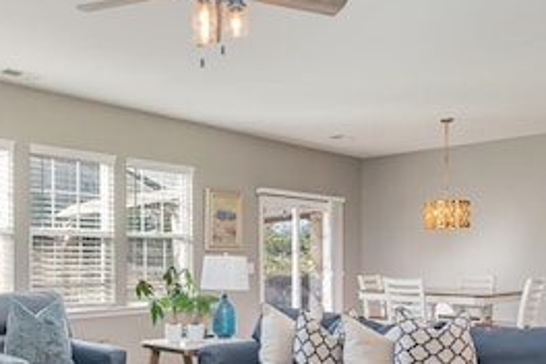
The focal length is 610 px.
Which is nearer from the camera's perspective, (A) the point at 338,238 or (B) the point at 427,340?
(B) the point at 427,340

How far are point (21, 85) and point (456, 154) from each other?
5.38 meters

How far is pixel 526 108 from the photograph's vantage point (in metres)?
6.21

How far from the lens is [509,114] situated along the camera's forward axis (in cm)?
645

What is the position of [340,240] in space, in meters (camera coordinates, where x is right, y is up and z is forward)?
(0.90, -0.85, 8.48)

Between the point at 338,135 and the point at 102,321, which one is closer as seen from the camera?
the point at 102,321

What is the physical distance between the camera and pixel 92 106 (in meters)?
5.58

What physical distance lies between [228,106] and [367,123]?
164 centimetres

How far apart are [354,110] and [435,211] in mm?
1372

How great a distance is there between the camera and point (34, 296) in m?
4.08

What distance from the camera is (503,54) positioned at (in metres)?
4.58

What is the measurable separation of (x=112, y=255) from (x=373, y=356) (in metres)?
3.10

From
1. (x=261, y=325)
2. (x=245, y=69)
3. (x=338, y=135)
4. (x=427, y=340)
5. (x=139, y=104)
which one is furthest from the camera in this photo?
(x=338, y=135)

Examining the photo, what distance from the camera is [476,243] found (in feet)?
25.6

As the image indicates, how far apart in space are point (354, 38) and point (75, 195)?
280 cm

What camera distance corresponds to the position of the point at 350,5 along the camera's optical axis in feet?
12.0

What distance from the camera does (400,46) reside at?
438 centimetres

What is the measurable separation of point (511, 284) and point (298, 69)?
4.29m

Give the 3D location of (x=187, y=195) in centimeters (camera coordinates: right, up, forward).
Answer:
(-93, -17, 643)

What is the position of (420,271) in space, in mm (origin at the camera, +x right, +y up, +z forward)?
(1939, -1239, 8221)

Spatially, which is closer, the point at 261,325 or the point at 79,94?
the point at 261,325

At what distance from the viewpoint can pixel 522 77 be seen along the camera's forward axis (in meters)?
5.16

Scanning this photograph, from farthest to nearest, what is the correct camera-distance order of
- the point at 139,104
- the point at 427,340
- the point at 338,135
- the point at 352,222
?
the point at 352,222, the point at 338,135, the point at 139,104, the point at 427,340
